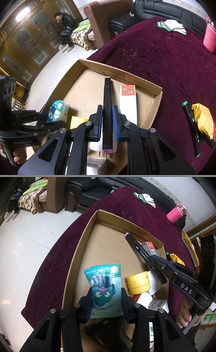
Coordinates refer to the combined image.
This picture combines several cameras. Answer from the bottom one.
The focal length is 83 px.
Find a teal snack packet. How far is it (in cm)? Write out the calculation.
Position in the image: (104, 290)
Edge pixels: (91, 292), (121, 290)
Size in pixels = √((121 − 91)² + (292 − 290)²) = 30 px
Physical size ≈ 3.9 cm
Depth = focal length × physical size / size in pixels = 83 × 3.9 / 30 = 10.8 cm
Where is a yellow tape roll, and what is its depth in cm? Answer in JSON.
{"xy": [138, 282], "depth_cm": 12.5}
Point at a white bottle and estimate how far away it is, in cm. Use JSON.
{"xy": [144, 300], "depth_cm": 12.4}
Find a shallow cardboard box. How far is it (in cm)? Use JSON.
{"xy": [81, 247], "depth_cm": 11.9}
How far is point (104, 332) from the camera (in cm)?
10.3
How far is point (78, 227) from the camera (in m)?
0.158
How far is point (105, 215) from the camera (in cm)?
14.7
